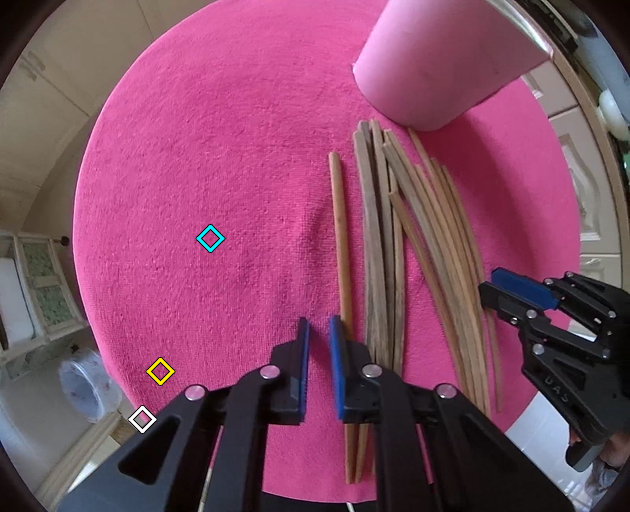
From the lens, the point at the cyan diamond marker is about 0.103 m away.
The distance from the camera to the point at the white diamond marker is 0.097 m.
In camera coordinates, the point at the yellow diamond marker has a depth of 0.098 m.
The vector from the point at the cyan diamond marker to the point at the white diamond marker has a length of 0.123 m.
